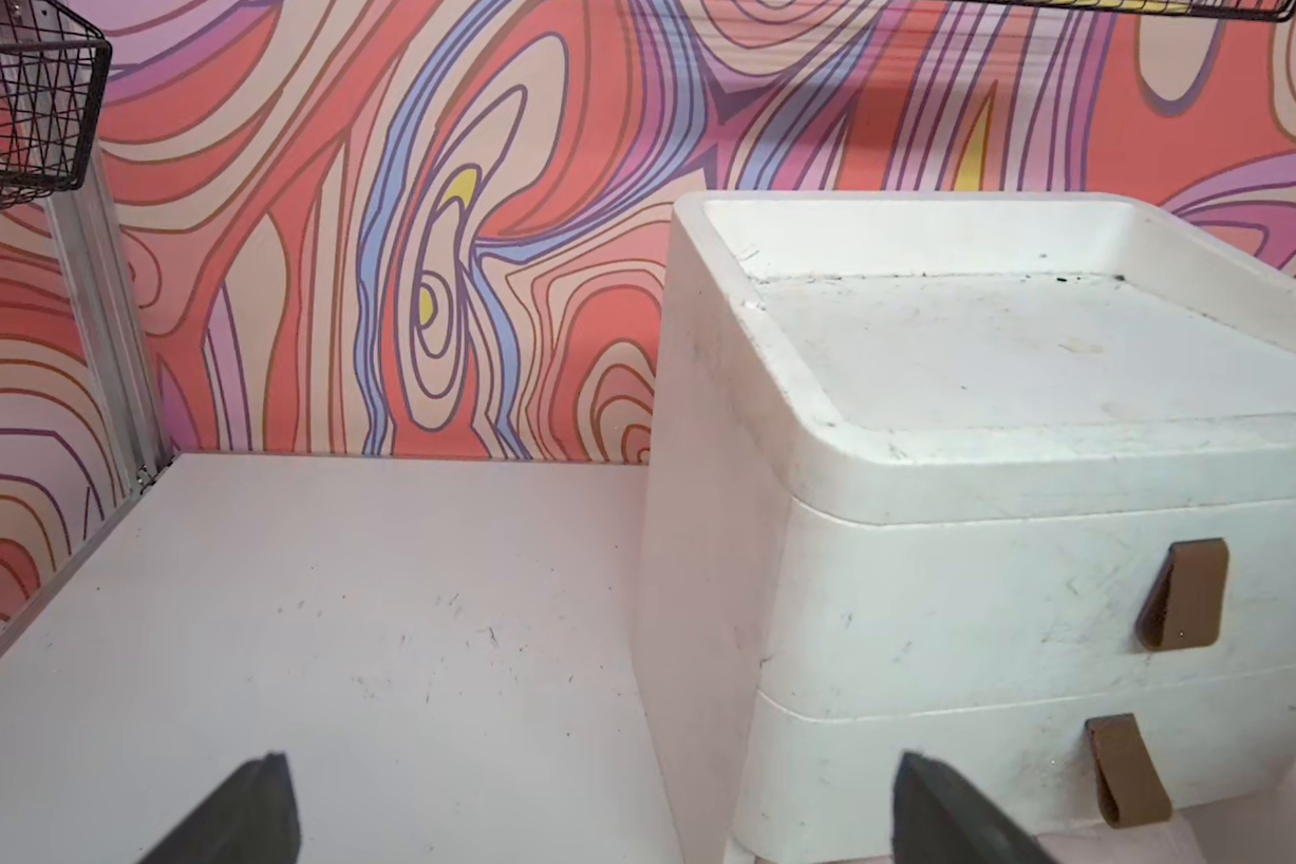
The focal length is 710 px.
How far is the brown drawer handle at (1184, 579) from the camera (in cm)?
23.0
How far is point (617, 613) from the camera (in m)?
0.498
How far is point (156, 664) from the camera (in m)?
0.444
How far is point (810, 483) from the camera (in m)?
0.212
